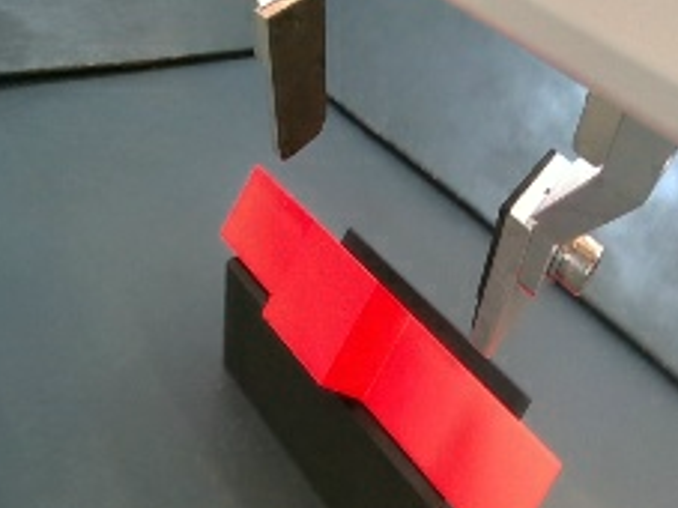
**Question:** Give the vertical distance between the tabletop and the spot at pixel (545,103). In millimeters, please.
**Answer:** approximately 70 mm

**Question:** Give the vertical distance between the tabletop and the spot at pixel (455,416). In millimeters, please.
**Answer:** approximately 64 mm

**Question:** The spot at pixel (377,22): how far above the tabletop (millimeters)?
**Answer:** approximately 59 mm

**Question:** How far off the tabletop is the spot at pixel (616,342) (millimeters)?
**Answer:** approximately 0 mm

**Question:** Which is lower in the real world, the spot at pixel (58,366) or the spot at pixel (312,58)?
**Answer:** the spot at pixel (58,366)

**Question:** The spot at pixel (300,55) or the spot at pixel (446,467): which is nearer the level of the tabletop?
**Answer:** the spot at pixel (446,467)

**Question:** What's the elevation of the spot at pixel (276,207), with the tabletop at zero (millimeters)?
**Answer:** approximately 68 mm

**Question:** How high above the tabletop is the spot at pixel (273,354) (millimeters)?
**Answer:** approximately 35 mm

